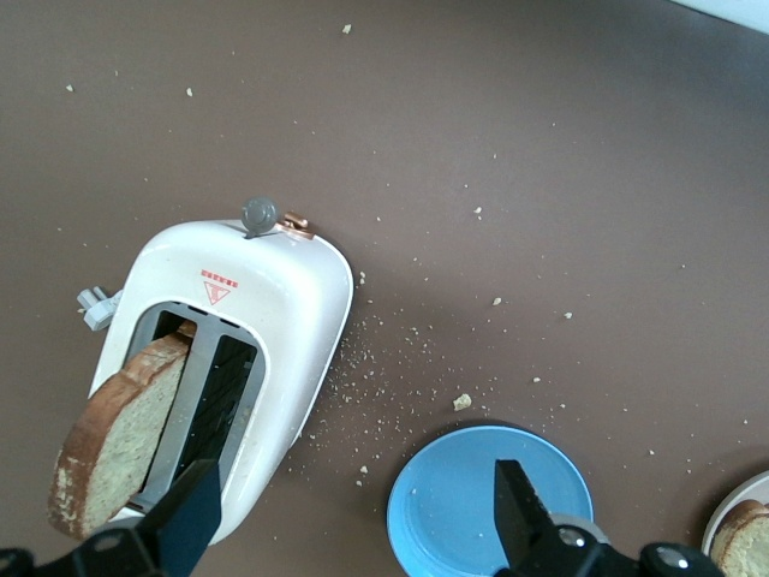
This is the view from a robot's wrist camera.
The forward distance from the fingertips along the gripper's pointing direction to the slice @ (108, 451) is 7.7 centimetres.
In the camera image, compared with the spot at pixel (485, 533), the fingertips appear higher.
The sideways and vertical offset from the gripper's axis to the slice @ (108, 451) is 13.8 centimetres to the left and 2.8 centimetres down.
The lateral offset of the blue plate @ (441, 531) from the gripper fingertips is 6.4 centimetres to the right.
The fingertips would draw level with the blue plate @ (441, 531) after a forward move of 29.3 centimetres.
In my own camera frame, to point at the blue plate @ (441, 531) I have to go down.
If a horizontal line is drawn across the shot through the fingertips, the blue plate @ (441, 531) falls below it.
